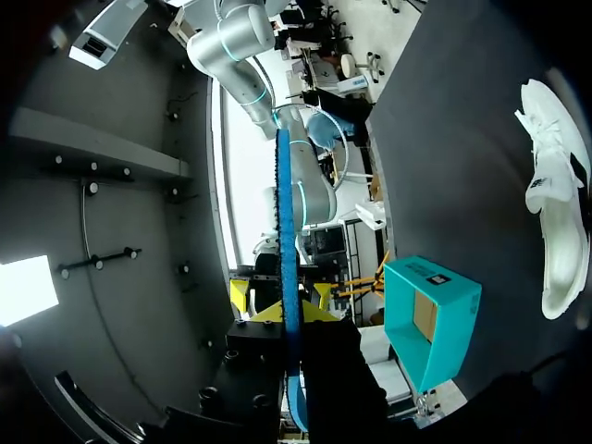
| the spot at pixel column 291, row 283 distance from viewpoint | 8cm. |
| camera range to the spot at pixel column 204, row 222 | 300cm. |
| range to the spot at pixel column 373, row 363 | 249cm. |
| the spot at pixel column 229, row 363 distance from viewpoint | 6cm. |
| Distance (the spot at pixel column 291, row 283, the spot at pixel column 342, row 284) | 248cm. |
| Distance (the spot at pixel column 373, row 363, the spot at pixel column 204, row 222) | 371cm. |
